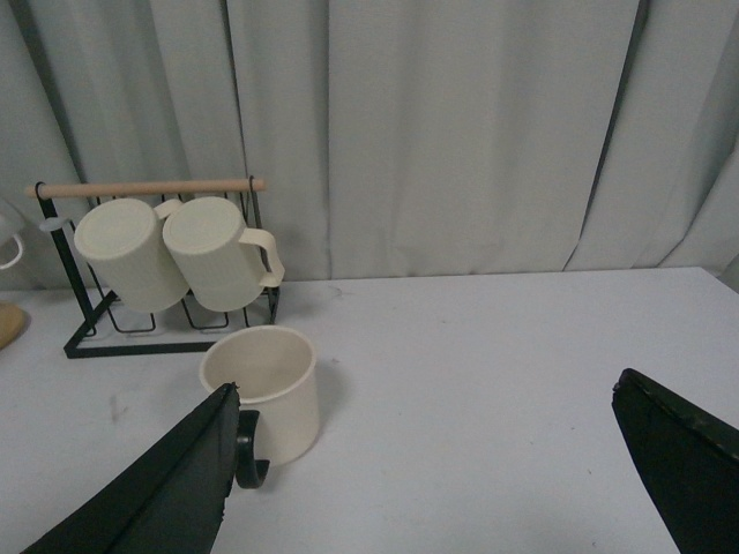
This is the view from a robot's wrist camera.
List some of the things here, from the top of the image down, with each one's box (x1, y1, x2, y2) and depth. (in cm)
grey curtain: [0, 0, 739, 289], 51.6 cm
black metal dish rack: [29, 177, 279, 359], 48.6 cm
white mug: [163, 197, 284, 312], 43.5 cm
white mug: [74, 199, 189, 313], 41.6 cm
white mug: [0, 199, 24, 270], 50.5 cm
round wooden object: [0, 302, 24, 349], 55.5 cm
white mug: [200, 325, 320, 466], 44.0 cm

